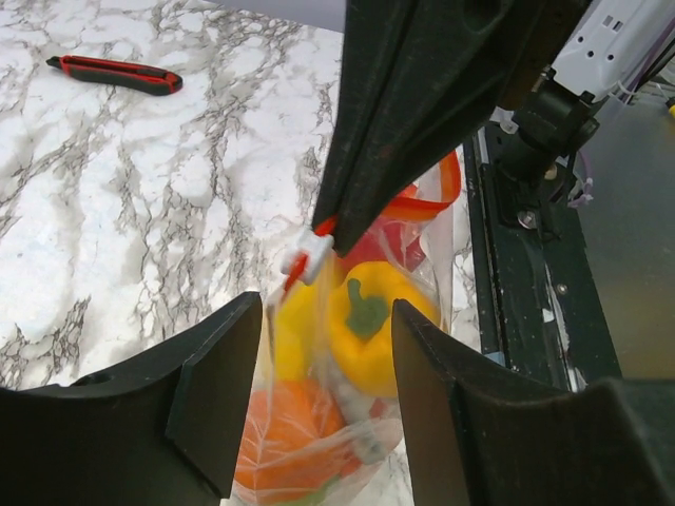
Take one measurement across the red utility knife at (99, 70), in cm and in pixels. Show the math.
True size ≈ 16.2 cm
Endpoints: (48, 60), (181, 86)
Size in pixels = √((181 - 48)² + (86 - 60)²) = 136 px
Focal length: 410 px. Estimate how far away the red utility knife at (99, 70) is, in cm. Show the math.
Depth = focal length · true size / size in pixels = 410 · 16.2 / 136 = 48.8 cm
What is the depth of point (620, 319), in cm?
46.2
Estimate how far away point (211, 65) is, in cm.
58.6
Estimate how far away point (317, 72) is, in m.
0.624
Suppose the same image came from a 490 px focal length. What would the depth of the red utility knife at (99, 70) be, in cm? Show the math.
Depth = focal length · true size / size in pixels = 490 · 16.2 / 136 = 58.4 cm
